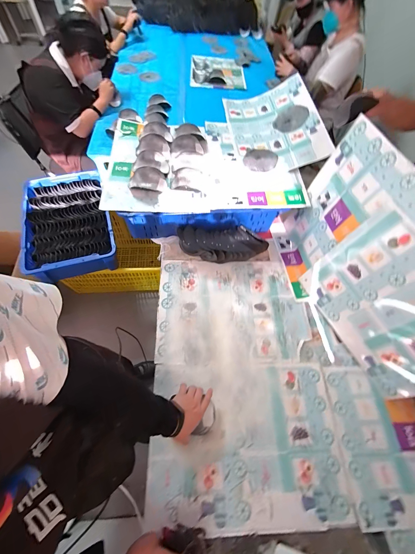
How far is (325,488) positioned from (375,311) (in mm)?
509

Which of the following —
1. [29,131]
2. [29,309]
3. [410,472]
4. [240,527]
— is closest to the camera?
[29,309]

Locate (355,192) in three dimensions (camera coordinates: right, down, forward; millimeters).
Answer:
(457, -260, 739)

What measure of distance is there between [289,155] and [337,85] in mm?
1102

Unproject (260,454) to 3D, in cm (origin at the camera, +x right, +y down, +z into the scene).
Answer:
(14.9, 49.8, 67.3)

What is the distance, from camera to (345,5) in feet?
4.79

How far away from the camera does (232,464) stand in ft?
2.17

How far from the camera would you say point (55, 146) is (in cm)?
158.1

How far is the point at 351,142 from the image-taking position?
75.7 cm

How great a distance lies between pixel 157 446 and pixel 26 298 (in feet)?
1.90

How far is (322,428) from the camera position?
2.349 feet

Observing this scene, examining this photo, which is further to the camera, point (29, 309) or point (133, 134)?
point (133, 134)

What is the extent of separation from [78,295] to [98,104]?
1.20 meters

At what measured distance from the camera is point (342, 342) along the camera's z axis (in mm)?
848

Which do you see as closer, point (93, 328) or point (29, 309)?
point (29, 309)

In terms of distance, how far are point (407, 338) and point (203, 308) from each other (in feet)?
1.99

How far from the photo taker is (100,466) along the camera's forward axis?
0.47 m

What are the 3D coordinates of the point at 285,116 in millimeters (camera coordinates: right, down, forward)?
(366, -748, 1123)

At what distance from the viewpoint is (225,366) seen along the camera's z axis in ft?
2.58

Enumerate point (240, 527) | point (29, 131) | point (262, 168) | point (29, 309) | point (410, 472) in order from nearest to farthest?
point (29, 309) → point (240, 527) → point (410, 472) → point (262, 168) → point (29, 131)

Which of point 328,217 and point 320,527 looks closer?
point 320,527

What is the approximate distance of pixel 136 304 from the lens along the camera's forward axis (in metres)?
1.70

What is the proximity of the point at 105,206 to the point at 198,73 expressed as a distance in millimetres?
1572
